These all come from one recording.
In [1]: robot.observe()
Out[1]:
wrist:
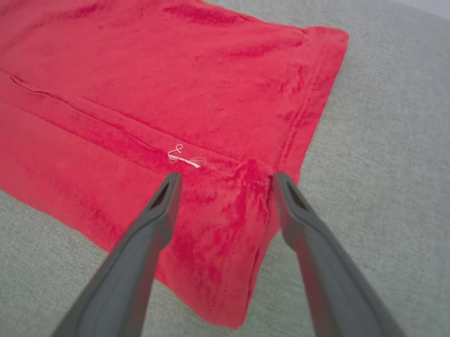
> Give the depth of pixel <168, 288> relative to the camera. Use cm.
The distance from the camera to pixel <168, 288> is 14.2 cm.
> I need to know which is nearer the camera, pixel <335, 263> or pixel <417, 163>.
Between pixel <335, 263> and pixel <417, 163>, the one that comes first in depth is pixel <335, 263>.
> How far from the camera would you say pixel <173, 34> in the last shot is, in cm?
From the lens, pixel <173, 34> in the last shot is about 21.5 cm away.
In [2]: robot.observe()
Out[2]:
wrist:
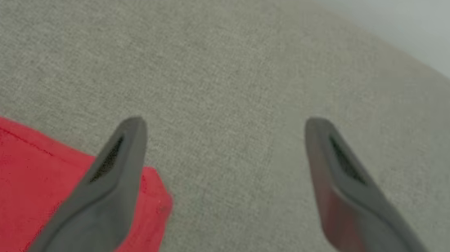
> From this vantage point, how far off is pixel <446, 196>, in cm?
Measured from the camera, pixel <446, 196> is 33.6 cm away.
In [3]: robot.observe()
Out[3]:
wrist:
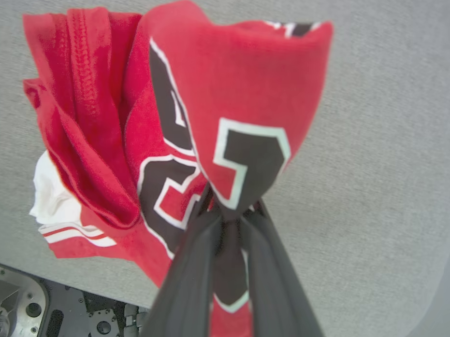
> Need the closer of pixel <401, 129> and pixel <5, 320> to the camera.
Of the two, pixel <401, 129> and pixel <5, 320>, the one nearest the camera is pixel <401, 129>.
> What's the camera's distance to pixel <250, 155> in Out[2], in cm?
Looking through the camera, pixel <250, 155> in Out[2] is about 27.8 cm away.
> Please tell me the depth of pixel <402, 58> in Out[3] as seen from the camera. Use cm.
The picture puts pixel <402, 58> in Out[3] at a depth of 20.2 cm.
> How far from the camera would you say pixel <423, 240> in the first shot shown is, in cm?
Along the camera's viewing axis, pixel <423, 240> in the first shot shown is 15.8 cm out.
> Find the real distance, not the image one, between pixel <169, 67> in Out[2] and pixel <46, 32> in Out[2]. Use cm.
A straight line from pixel <169, 67> in Out[2] to pixel <46, 32> in Out[2] would be 8.3 cm long.
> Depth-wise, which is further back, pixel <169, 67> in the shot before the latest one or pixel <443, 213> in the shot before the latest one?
Of the two, pixel <169, 67> in the shot before the latest one and pixel <443, 213> in the shot before the latest one, the farther is pixel <443, 213> in the shot before the latest one.
